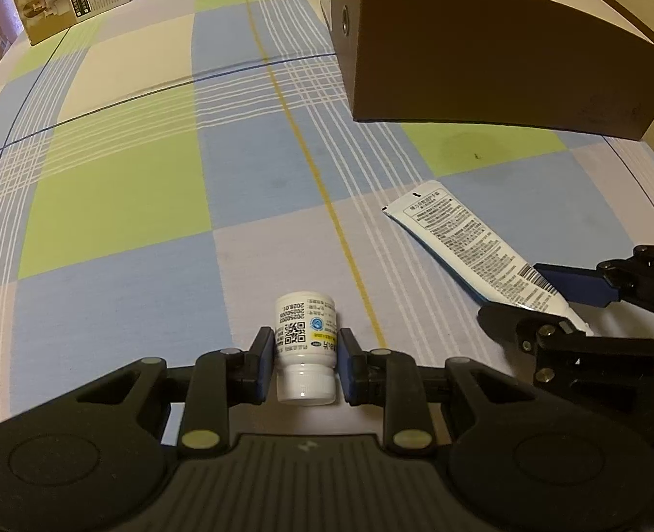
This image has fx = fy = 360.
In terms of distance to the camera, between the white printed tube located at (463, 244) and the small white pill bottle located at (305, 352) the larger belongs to the white printed tube.
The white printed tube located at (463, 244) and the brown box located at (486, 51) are 13.7 centimeters apart.
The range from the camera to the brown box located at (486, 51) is 19.9 centimeters.
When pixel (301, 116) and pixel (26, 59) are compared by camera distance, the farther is pixel (26, 59).
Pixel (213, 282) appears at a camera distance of 19.0 centimeters.
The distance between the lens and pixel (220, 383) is 8.6 centimeters.
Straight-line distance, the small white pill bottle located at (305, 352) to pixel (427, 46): 19.8 centimeters.
